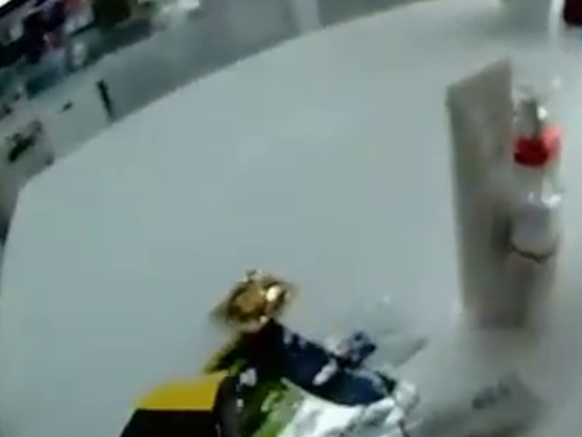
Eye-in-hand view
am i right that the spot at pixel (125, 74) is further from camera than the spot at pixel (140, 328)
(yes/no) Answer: Yes
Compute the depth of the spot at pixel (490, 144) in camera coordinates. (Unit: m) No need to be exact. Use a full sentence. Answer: The spot at pixel (490, 144) appears at a camera distance of 0.18 m.
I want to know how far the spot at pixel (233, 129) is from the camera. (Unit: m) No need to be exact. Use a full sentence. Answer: From the lens, the spot at pixel (233, 129) is about 0.69 m away.
